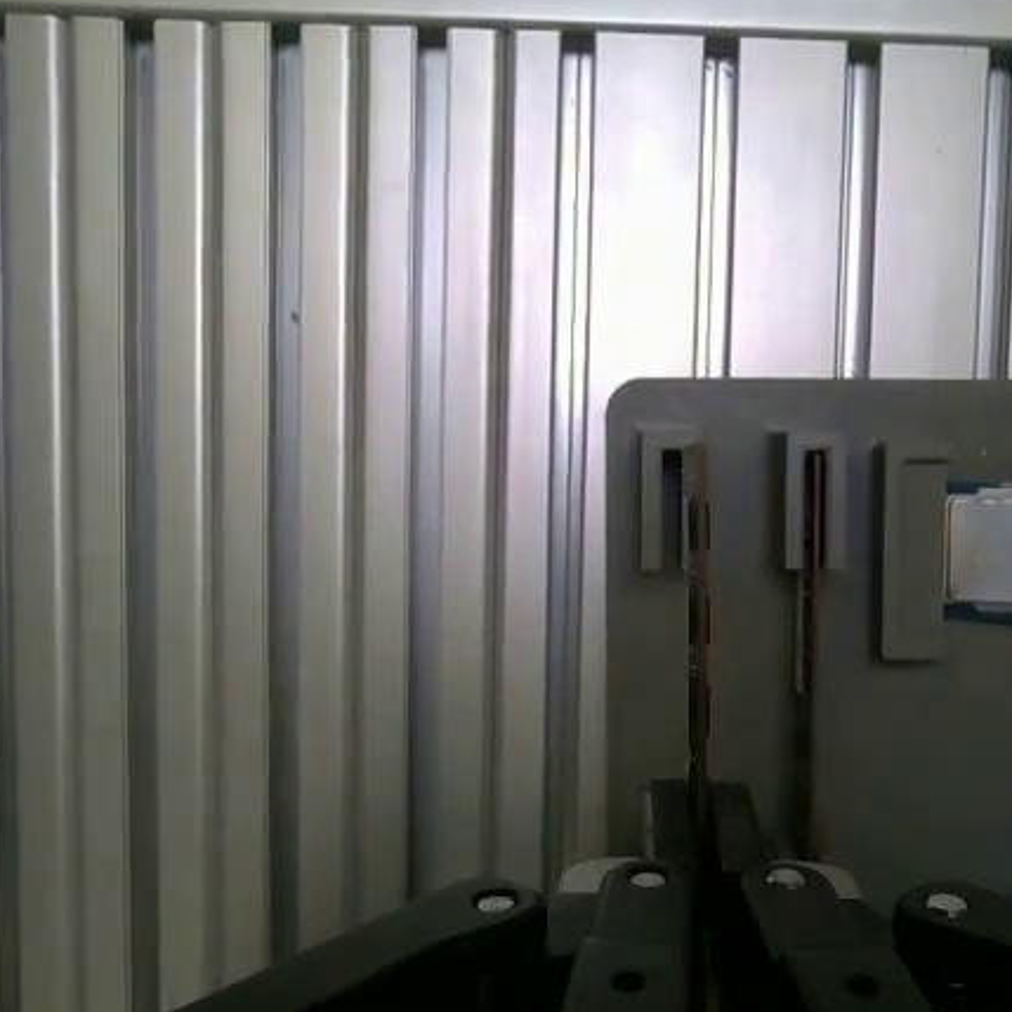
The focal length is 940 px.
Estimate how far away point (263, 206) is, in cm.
25.2
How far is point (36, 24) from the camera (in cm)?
24.9
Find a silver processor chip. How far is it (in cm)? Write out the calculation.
Location: (1008, 564)
Opposite edges: (1010, 487), (1010, 612)
Apparent size = 612 − 487 = 125 px
True size ≈ 3.3 cm
Depth = focal length × true size ÷ apparent size = 940 × 3.3 ÷ 125 = 24.8 cm
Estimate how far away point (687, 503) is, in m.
0.237
